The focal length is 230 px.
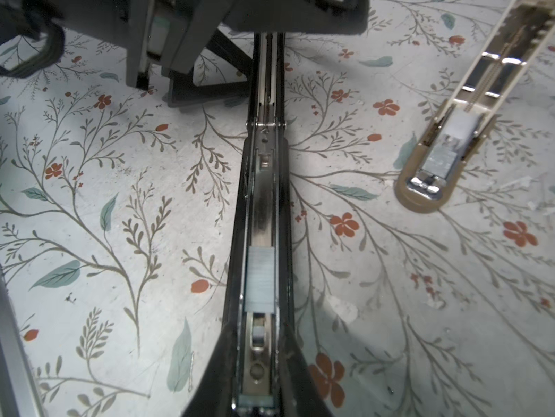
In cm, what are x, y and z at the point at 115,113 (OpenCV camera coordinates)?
(-15.2, -8.4, 20.5)

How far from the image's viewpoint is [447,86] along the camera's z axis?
184mm

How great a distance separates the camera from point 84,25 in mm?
89

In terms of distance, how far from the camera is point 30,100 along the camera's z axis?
0.23m

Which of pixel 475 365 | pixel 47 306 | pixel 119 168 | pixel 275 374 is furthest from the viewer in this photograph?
pixel 119 168

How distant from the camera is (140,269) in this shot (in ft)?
0.46

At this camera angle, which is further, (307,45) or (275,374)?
(307,45)

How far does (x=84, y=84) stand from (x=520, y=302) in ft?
1.23

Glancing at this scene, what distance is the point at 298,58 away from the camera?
0.21 m

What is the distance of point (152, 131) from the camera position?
0.624 feet

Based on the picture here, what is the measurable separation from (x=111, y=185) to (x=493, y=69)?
25.0cm

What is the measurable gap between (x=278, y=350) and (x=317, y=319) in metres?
0.06

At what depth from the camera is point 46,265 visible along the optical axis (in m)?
0.15

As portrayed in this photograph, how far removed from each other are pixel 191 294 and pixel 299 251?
0.07m

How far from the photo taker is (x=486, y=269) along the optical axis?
0.423 feet

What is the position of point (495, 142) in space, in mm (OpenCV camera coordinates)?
(137, -39, 160)

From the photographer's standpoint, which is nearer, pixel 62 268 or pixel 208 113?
pixel 62 268

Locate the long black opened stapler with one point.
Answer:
(263, 202)
